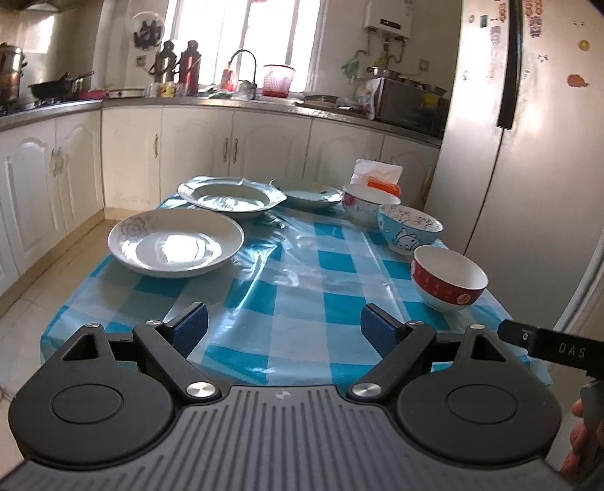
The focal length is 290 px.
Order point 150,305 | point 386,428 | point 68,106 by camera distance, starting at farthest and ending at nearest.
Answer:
point 68,106 → point 150,305 → point 386,428

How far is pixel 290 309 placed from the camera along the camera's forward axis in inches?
11.42

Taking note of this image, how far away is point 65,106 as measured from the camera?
0.89 metres

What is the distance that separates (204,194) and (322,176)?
3.445 ft

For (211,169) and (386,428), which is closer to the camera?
(386,428)

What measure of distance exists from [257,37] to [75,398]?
6.978 ft

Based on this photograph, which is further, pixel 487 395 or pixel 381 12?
pixel 381 12

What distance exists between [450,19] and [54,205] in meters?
2.55

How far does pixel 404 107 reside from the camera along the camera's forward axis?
142.9 cm

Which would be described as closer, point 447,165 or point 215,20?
point 447,165

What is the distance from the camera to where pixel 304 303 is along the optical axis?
0.986ft

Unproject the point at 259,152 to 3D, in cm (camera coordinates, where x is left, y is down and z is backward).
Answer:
(21.3, -46.9, -142.6)

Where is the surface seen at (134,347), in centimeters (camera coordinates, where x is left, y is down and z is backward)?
(5.9, 3.6, -8.6)

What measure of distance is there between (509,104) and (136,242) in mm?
915

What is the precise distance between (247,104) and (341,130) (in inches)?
19.08

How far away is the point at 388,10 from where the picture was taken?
1.31m

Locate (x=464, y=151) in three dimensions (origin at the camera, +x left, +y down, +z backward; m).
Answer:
(-0.541, -0.312, -0.831)

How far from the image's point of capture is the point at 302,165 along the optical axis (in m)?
1.47

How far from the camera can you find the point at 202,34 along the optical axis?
1552 mm

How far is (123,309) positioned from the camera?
0.781 feet

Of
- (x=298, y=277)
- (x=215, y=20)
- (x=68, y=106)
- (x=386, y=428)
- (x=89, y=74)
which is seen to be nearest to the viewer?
(x=386, y=428)

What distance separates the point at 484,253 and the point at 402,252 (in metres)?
0.44

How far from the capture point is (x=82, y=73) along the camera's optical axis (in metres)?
1.28
